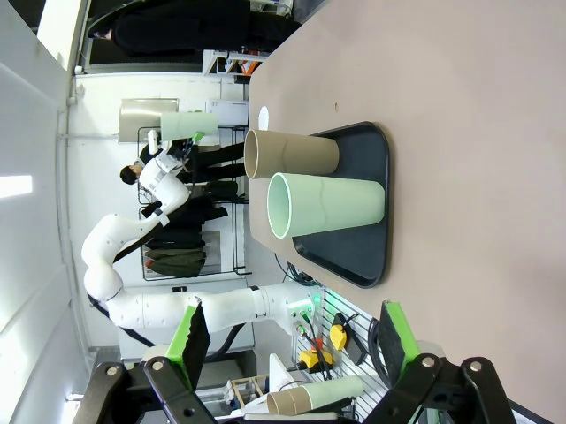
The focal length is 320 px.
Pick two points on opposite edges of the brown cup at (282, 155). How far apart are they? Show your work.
Real size ~ 17.5 cm
Opposite edges: (243, 155), (340, 155)
Size in the image = 340 - 243 = 97 px
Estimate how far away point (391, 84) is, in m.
0.423
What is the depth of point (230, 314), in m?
0.901
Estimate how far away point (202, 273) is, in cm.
432.2
